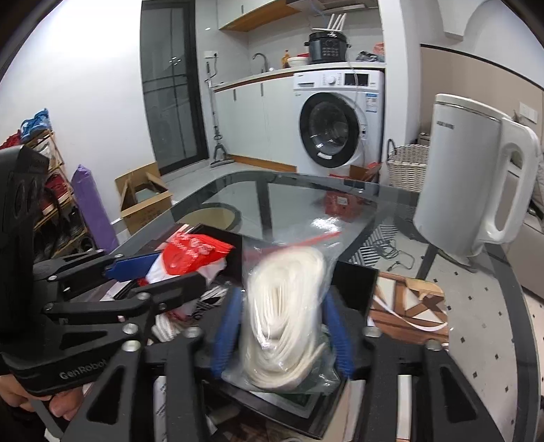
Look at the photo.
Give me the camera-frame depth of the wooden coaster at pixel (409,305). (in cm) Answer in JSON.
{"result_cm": 18.0}
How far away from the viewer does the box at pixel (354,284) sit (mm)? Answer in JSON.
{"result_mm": 150}
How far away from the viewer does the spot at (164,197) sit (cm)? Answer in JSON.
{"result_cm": 109.2}
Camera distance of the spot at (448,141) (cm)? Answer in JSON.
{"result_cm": 19.9}
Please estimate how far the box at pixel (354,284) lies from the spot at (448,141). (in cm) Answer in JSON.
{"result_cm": 23.6}
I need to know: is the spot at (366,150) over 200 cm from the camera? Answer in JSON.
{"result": false}
